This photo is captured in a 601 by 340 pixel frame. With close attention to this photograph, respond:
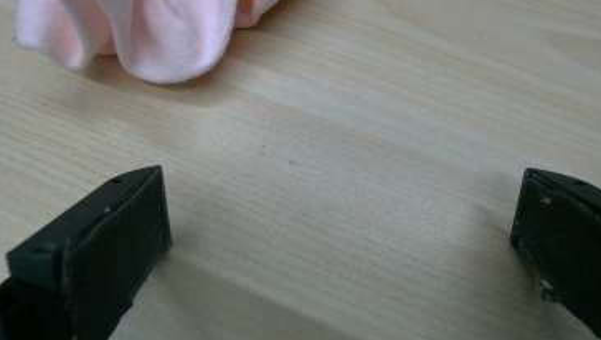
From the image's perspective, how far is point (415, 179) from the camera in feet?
0.36

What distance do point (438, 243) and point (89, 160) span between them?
0.353 feet

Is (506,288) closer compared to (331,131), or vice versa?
(506,288)

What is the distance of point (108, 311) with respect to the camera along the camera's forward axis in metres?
0.06

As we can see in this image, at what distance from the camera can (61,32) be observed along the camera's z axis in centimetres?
10.4

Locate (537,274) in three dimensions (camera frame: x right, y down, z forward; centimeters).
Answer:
(6.5, 2.9, 9.7)

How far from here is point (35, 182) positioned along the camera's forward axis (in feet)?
0.36

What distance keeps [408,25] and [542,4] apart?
2.21 inches

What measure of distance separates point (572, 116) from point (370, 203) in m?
0.08

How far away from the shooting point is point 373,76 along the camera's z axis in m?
0.12

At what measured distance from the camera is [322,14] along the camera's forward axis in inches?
5.37

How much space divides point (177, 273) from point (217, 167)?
0.106ft

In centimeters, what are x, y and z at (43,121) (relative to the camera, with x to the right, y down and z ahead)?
(-8.5, -1.6, 11.9)

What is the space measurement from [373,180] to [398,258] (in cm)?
2.4

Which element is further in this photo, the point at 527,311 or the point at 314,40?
the point at 314,40

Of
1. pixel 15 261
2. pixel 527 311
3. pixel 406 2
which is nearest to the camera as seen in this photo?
pixel 15 261

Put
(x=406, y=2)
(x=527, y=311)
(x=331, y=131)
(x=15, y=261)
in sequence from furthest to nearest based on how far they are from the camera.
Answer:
(x=406, y=2) → (x=331, y=131) → (x=527, y=311) → (x=15, y=261)

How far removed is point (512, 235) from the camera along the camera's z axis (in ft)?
0.33

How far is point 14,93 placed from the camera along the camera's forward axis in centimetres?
12.3

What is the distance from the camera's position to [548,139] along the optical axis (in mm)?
113

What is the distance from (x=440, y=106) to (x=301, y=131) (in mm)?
48

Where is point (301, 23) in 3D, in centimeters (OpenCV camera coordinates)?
(0.0, -5.6, 13.4)

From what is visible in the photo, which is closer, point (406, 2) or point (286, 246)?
point (286, 246)
